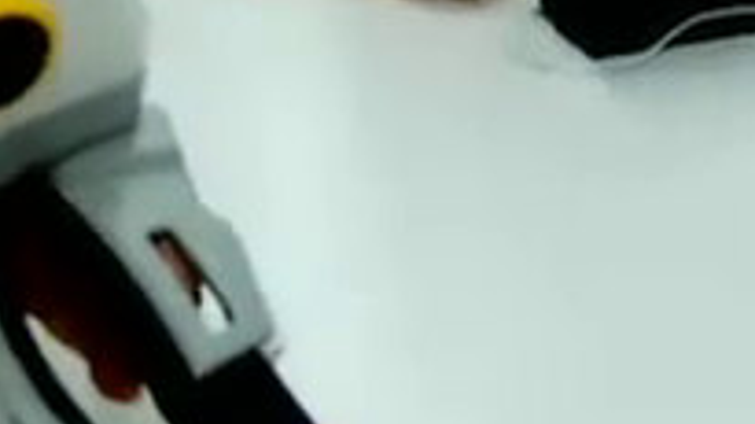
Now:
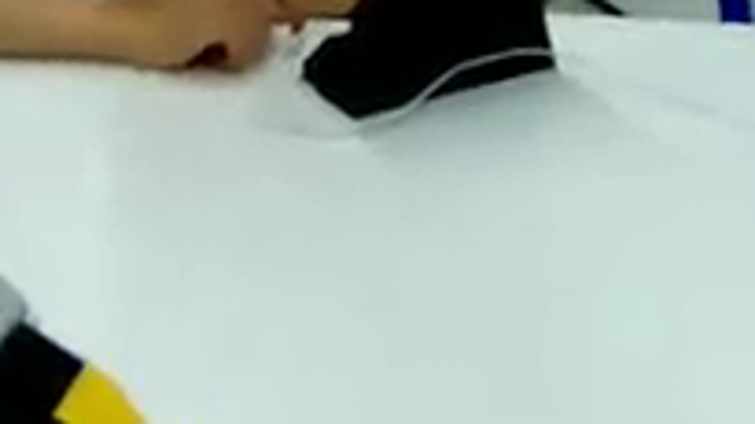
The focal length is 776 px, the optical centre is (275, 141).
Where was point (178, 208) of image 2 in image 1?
[420, 136]
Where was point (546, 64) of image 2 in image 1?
out of view
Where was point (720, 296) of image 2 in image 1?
out of view
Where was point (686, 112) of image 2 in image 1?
out of view
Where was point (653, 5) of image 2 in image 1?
out of view
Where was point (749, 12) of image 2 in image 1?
out of view
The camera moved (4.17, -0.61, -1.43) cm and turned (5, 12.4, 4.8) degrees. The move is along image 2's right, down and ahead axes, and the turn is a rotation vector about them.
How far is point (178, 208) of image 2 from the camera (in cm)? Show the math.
Same point in image 1: (420, 136)
Lens distortion: small
Corrected for the turn = (420, 136) rotated by (-5, -12.4, -4.8) degrees = (253, 199)
Disparity in x = 253 - 178 = 75 px
Pixels from centre = 253 - 275 = -22 px
Depth = (focal length * move right - pixels from centre * move ahead) / disparity = (776 * 4.17 - (-22) * (-1.43)) / 75 = (3235.92 - 31.46) / 75 = 3204.46 / 75 = 42.7 cm
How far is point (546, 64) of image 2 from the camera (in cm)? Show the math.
Same point in image 1: out of view, so can't triangulate
Depth by eye ~ 62.7 cm
